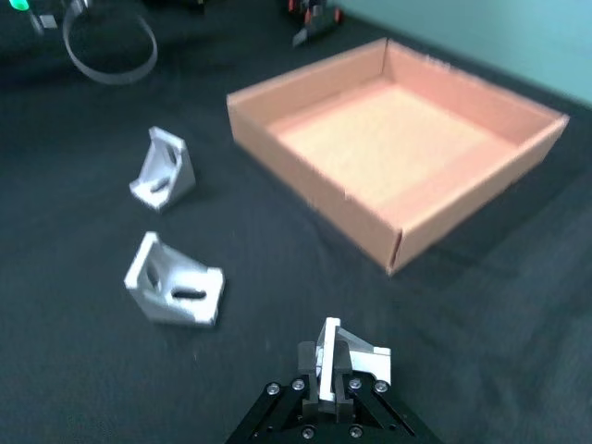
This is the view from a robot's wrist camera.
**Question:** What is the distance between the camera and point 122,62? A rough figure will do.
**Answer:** roughly 45 cm

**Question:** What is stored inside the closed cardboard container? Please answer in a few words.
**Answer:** The container is open and empty.

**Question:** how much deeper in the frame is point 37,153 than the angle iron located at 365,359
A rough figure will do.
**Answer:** roughly 18 cm

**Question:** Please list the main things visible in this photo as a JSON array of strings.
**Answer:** ["open cardboard box", "silver corner bracket on the surface", "silver corner bracket on the surface", "silver corner bracket held in the gripper", "black gripper", "grey curved strap or cable", "dark cloth surface"]

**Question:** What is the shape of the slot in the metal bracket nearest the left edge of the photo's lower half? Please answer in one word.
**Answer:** Oval

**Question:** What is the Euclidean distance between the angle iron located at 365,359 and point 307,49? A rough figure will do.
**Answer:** roughly 44 cm

